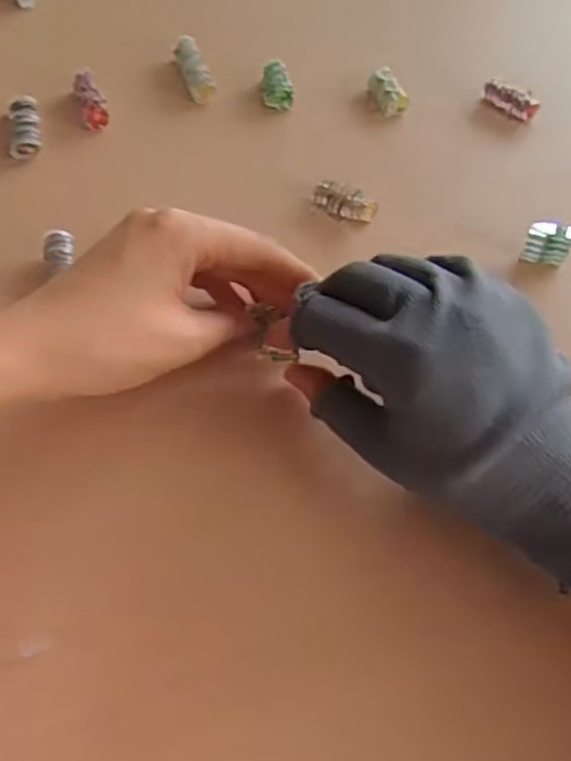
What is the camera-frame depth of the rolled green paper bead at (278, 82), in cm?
42.7
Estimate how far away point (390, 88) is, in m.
0.427
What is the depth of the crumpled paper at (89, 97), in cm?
41.5
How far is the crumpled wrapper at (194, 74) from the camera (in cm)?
43.4
